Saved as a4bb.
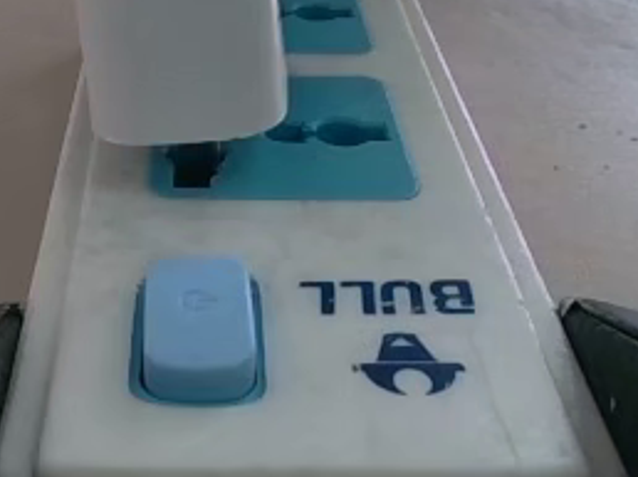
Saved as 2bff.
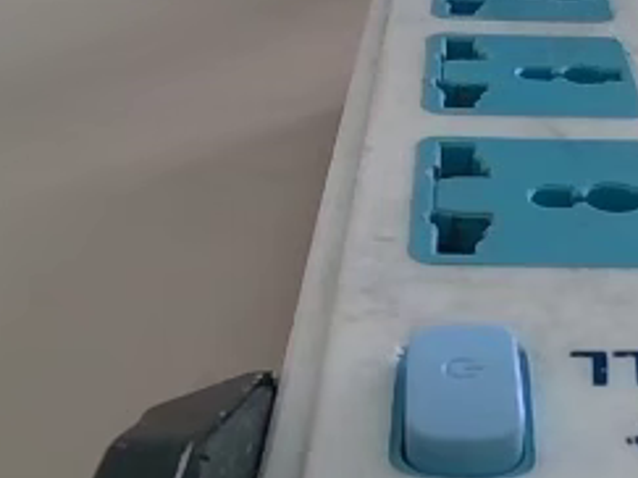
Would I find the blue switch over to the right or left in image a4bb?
left

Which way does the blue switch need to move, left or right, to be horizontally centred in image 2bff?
left

